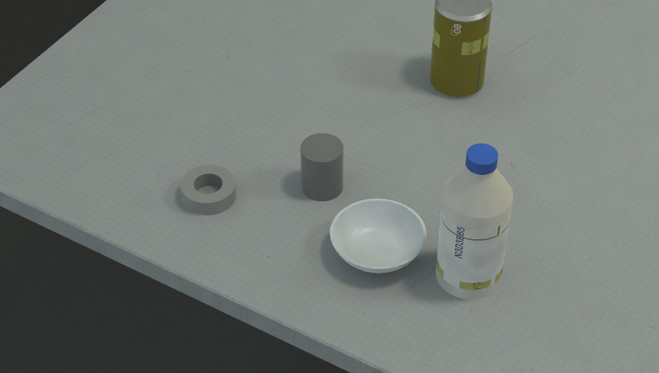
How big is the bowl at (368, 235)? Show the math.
Actual span ≈ 10.0 cm
Edge pixels: (330, 235), (426, 235)
Span in the image = 426 - 330 = 96 px
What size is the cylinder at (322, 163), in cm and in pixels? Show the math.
Actual span ≈ 7.5 cm
Edge pixels: (322, 133), (322, 200)
Span in the image = 200 - 133 = 67 px
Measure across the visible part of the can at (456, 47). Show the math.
Actual span ≈ 6.4 cm
Edge pixels: (432, 46), (487, 50)
Span in the image = √((487 - 432)² + (50 - 46)²) = 55 px
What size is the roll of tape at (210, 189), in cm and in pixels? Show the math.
Actual span ≈ 6.0 cm
Edge pixels: (181, 189), (235, 189)
Span in the image = 235 - 181 = 54 px
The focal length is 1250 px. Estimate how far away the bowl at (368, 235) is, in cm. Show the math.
Depth = focal length × actual span / span in the image = 1250 × 10.0 / 96 = 130.2 cm
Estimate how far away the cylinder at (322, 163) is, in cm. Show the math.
Depth = focal length × actual span / span in the image = 1250 × 7.5 / 67 = 139.9 cm
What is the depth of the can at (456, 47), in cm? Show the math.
Depth = focal length × actual span / span in the image = 1250 × 6.4 / 55 = 145.5 cm
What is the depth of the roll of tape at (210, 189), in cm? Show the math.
Depth = focal length × actual span / span in the image = 1250 × 6.0 / 54 = 138.9 cm
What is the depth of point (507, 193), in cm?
120.9
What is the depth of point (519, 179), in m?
1.408
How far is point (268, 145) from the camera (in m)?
1.449
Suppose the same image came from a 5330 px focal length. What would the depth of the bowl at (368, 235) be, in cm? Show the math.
Depth = focal length × actual span / span in the image = 5330 × 10.0 / 96 = 555.2 cm
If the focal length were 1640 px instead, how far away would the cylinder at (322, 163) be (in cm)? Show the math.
Depth = focal length × actual span / span in the image = 1640 × 7.5 / 67 = 183.6 cm
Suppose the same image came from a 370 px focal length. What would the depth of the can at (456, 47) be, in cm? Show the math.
Depth = focal length × actual span / span in the image = 370 × 6.4 / 55 = 43.1 cm
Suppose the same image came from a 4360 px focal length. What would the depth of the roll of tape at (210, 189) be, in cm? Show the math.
Depth = focal length × actual span / span in the image = 4360 × 6.0 / 54 = 484.4 cm
